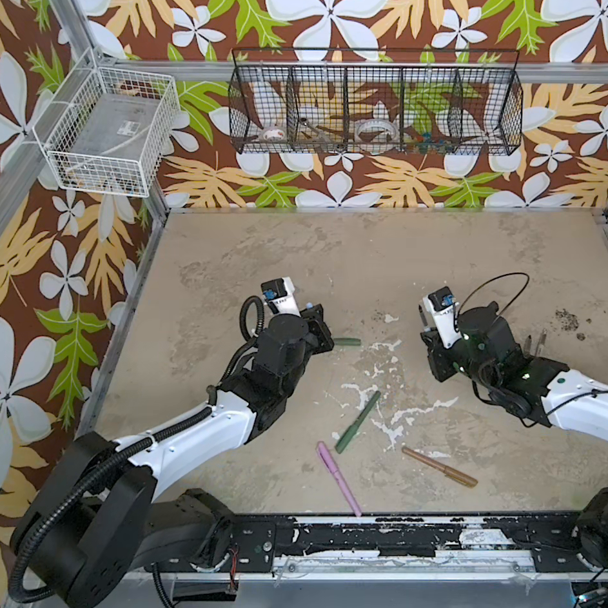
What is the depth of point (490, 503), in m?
0.803
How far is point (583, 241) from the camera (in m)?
1.180
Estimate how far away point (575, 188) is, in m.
1.220
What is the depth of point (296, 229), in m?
1.189
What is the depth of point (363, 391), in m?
0.922
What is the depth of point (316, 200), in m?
1.245
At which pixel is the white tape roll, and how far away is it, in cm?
(380, 133), 109.4 cm
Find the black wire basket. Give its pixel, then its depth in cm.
(349, 100), 98.5 cm
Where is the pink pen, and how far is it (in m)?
(322, 448), 0.847 m
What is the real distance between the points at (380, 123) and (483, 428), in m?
0.642
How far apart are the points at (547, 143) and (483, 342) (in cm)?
66.2
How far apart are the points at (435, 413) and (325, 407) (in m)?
0.210
